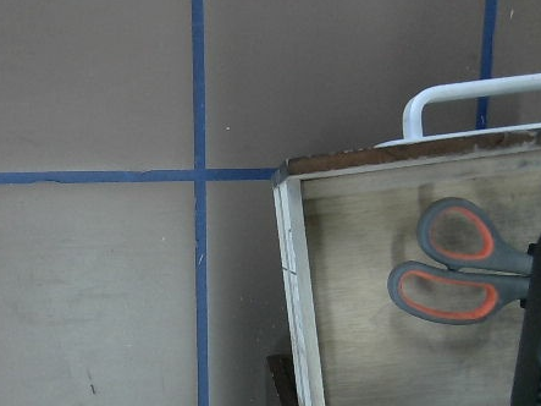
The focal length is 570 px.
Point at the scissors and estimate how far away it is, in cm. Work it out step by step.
Position in the image: (492, 254)
Edges: (438, 321), (492, 223)
Size in pixels = √((492 − 438)² + (321 − 223)²) = 112 px
Real size ≈ 7.5 cm
Distance = focal length × real size / size in pixels = 570 × 7.5 / 112 = 38.2 cm
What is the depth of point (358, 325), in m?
0.393
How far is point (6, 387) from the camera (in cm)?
53.0
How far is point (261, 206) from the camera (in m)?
0.499
